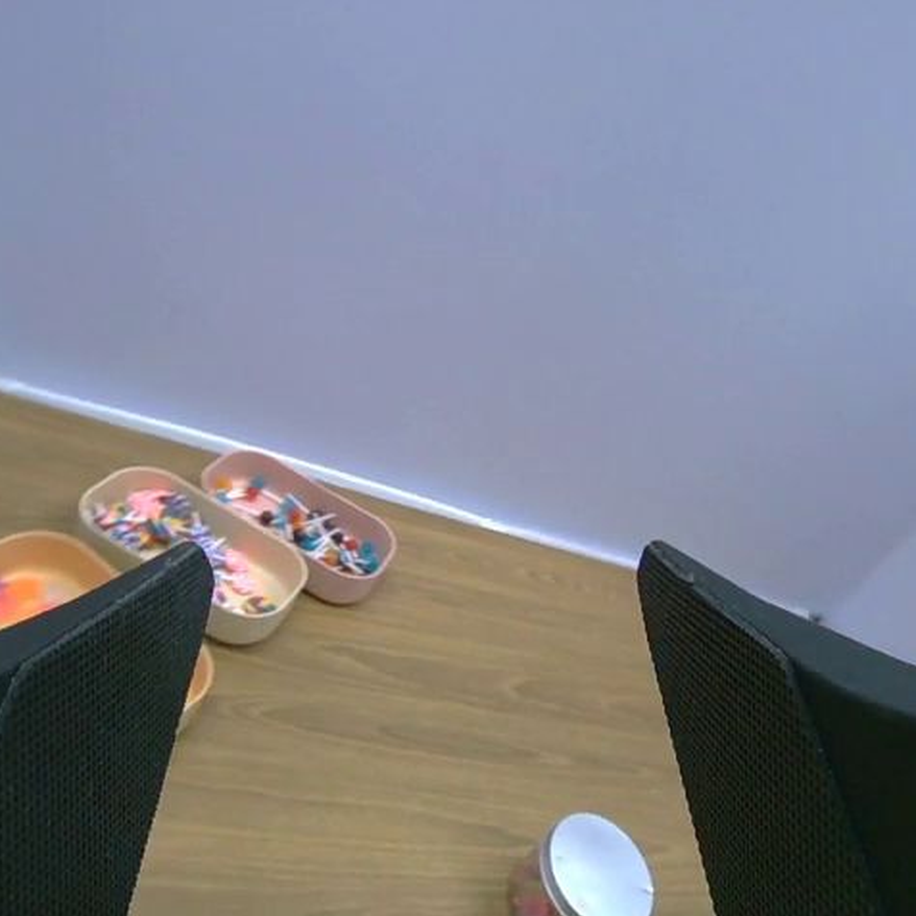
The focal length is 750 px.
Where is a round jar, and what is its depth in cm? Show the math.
Location: (586, 870)
Endpoints: (515, 865), (646, 865)
Span in pixels = 646 - 515 = 131 px
True span ≈ 9.3 cm
Distance from the camera = focal length · true span / span in pixels = 750 · 9.3 / 131 = 53.2 cm
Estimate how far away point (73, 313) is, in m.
0.73
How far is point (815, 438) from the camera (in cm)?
91.4
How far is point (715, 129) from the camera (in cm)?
68.5
